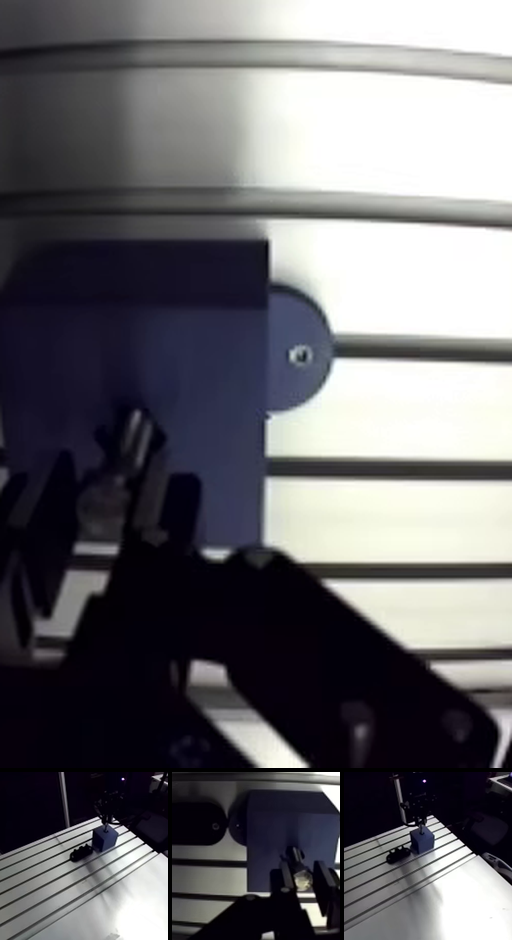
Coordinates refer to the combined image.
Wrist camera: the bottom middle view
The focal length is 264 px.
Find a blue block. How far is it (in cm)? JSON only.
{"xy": [292, 834], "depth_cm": 20.5}
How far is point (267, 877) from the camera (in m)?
0.22
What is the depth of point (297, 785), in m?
0.26
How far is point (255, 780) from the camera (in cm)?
25.8
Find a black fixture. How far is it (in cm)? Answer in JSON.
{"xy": [180, 824], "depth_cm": 26.4}
